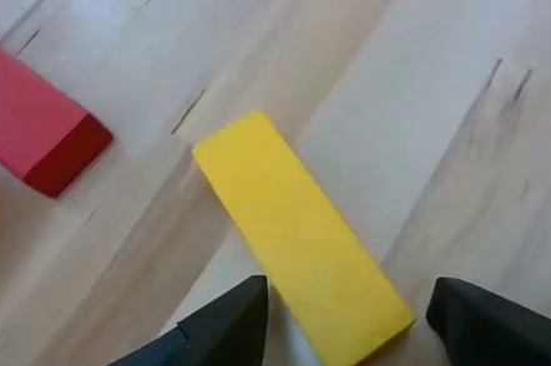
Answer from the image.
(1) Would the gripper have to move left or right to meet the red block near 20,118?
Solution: left
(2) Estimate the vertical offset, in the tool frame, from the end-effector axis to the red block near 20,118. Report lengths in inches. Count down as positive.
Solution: -1.8
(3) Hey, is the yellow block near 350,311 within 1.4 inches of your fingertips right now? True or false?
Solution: True.
